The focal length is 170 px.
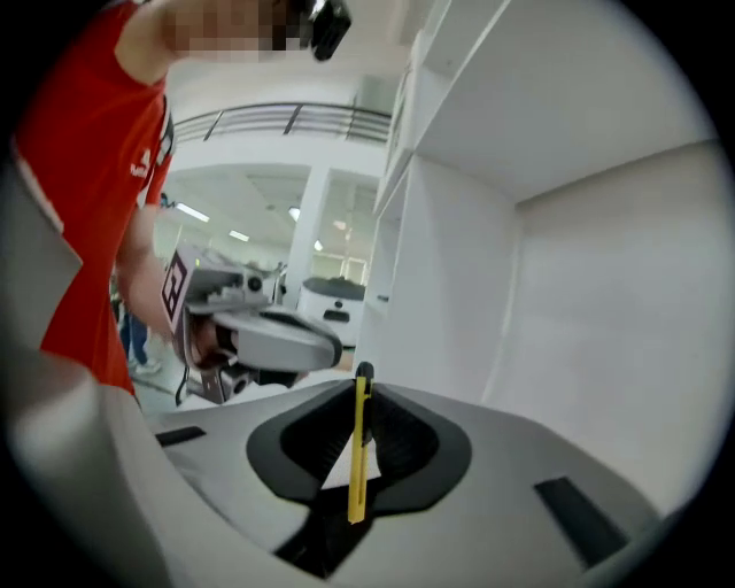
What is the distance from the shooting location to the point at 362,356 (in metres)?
0.484

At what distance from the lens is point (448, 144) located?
18.3 cm

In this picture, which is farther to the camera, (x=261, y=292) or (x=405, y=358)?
(x=405, y=358)

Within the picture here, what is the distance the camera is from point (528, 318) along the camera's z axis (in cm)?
22.2

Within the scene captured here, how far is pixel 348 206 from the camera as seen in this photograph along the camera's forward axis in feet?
8.449

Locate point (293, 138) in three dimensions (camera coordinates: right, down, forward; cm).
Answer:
(-87.0, -179.8, 151.7)

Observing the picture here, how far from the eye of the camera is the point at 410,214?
22.3 centimetres

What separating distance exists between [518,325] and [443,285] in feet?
0.543

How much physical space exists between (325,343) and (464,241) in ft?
0.767

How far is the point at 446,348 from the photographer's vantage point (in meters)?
0.237

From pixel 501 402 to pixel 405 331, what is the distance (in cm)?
23.3

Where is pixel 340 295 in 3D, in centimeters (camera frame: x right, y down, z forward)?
(-16.5, 1.5, 101.4)

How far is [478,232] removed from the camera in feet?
0.769

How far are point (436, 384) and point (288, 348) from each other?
223 mm

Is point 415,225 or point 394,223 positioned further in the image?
point 394,223

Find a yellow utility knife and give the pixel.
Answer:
(358, 442)

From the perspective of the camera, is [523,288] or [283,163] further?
[283,163]

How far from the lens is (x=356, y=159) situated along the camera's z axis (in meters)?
1.610
